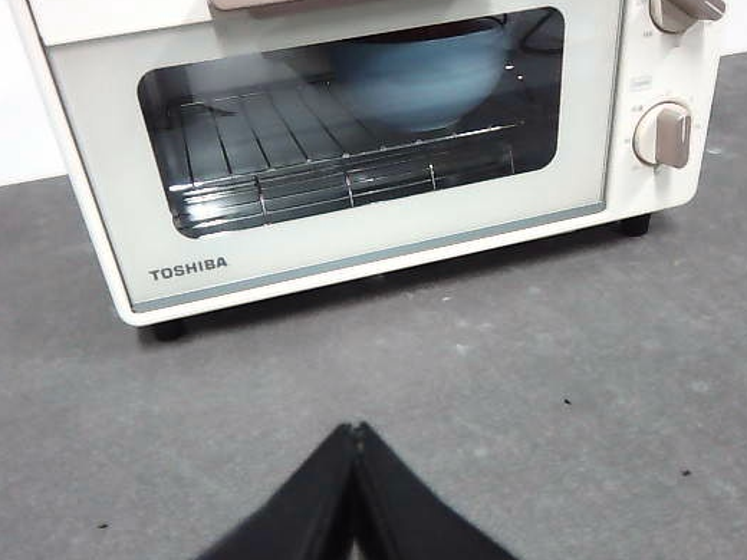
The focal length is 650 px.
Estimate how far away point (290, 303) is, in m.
0.427
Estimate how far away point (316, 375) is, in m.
0.357
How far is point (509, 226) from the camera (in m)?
0.403
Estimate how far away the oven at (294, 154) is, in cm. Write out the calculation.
Actual size ≈ 36.8 cm
Endpoints: (63, 154), (701, 154)
Size in pixels = 701 - 63 = 638 px
Distance = focal length × actual size / size in pixels = 650 × 36.8 / 638 = 37.5 cm
